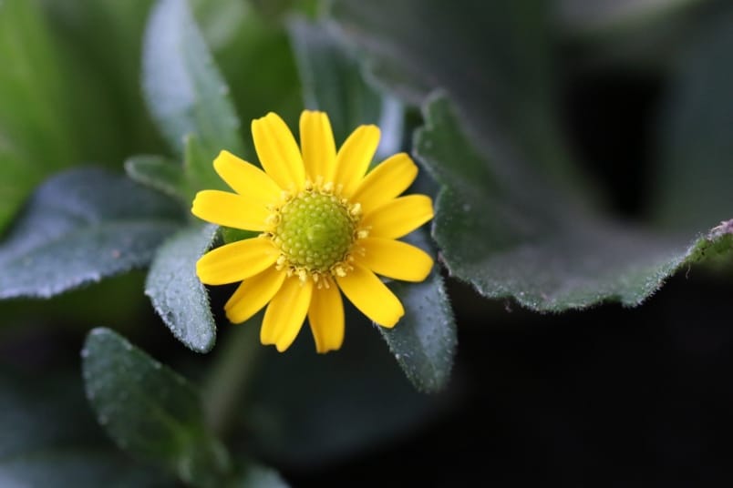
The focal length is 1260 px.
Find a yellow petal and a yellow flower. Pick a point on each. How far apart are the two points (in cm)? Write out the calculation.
Yellow petal: pixel (236, 261), depth ~ 10.0 cm
Yellow flower: pixel (314, 230), depth ~ 10.3 cm
Gap in the image plane ~ 0.7 cm
Depth gap = 10.3 - 10.0 = 0.3 cm
Total distance = sqrt(gap in the image plane**2 + depth gap**2) = sqrt(0.7**2 + 0.3**2) = 0.8 cm
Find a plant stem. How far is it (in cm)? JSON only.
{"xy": [231, 377], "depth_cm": 13.4}
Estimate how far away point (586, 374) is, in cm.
15.3
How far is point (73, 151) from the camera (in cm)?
14.2
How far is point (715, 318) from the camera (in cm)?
15.7
